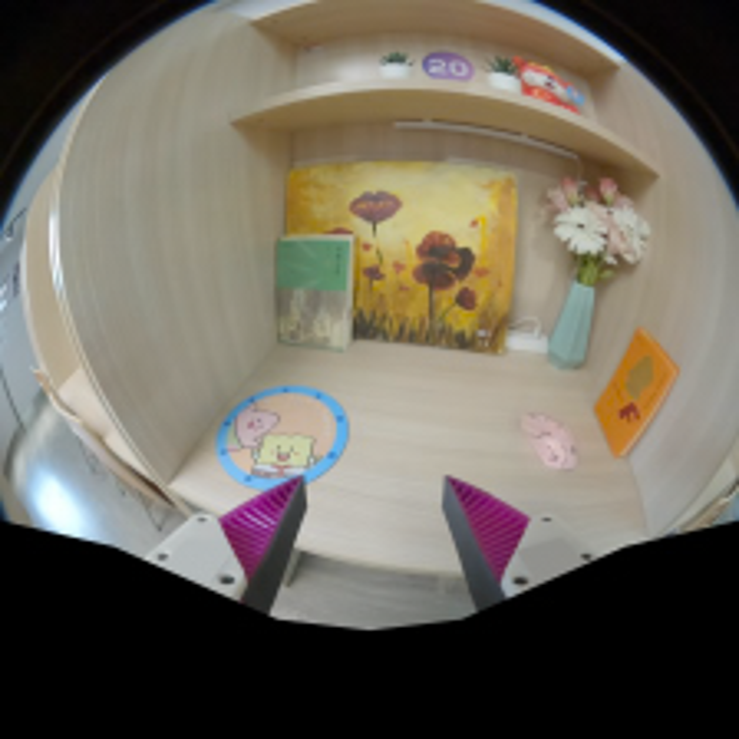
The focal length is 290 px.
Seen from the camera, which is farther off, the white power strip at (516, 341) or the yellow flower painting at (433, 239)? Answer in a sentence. The white power strip is further away.
